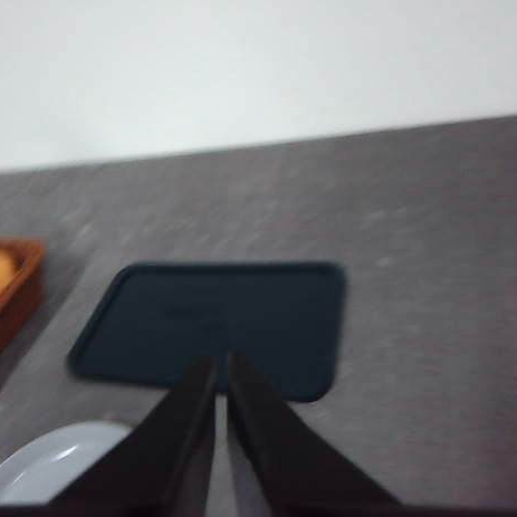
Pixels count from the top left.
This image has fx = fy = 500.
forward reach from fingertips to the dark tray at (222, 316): 34.0 cm.
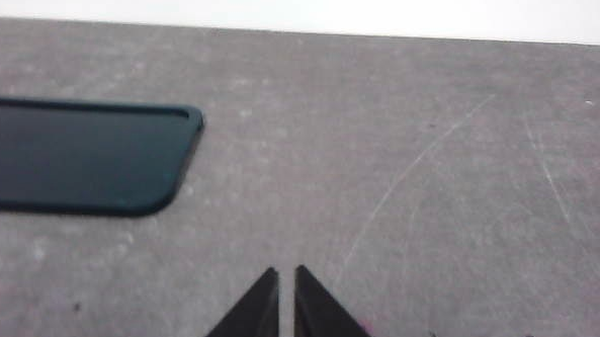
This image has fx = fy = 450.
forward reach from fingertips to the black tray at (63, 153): 25.3 cm.
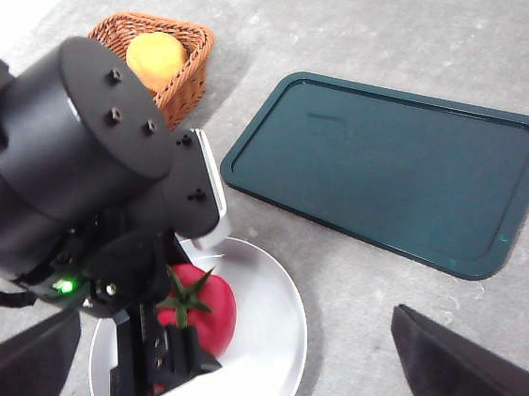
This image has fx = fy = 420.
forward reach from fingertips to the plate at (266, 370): 15.5 cm.
